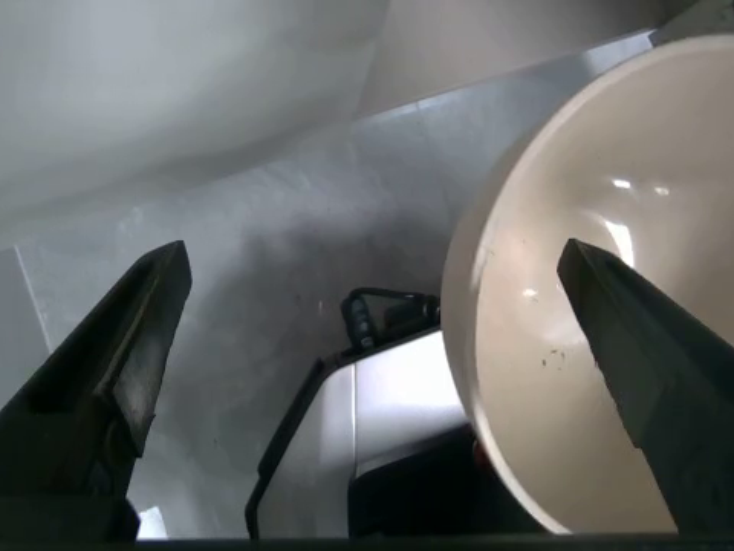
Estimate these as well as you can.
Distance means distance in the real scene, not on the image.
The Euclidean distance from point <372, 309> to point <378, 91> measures 23.7 cm.
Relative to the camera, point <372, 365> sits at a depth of 42.4 cm.
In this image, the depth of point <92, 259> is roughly 60.8 cm.
